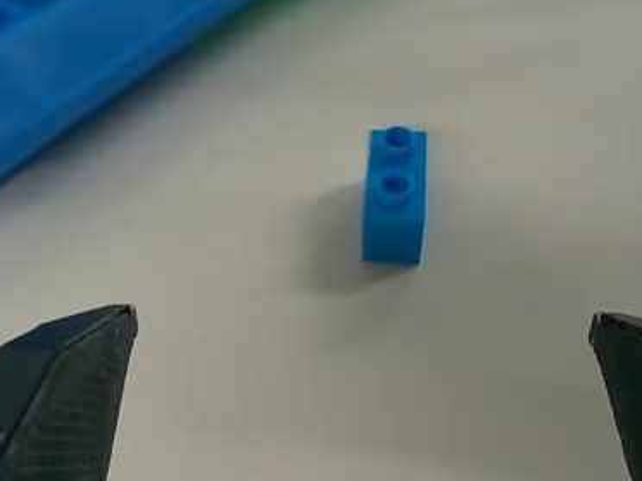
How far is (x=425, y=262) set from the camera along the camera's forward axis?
0.590ft

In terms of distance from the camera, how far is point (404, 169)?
0.18 metres

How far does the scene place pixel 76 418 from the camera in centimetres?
7.6

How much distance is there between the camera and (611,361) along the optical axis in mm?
95

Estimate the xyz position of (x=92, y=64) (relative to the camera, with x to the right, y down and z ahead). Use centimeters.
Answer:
(-6.7, -5.1, 20.1)

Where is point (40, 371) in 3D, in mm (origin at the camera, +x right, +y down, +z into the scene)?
(-29, 13, 69)

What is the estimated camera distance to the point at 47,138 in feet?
0.66

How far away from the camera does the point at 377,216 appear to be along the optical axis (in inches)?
6.97

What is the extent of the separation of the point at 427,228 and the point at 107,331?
0.386 ft

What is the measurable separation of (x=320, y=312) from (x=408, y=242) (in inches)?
1.16

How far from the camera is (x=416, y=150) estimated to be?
0.19 metres

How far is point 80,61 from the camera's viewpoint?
0.656 feet

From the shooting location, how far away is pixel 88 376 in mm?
79

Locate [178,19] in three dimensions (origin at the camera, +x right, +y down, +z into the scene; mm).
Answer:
(-44, -67, 213)
